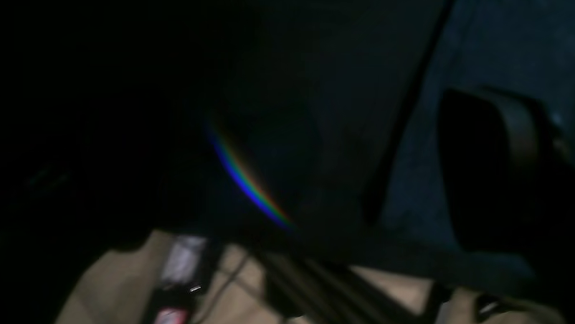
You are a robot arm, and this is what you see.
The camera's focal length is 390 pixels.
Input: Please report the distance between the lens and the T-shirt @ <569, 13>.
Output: 8.6 in
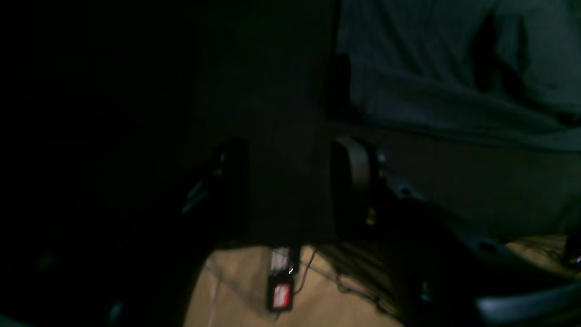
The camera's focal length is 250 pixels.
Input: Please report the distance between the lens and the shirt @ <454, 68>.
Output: 10.3 in
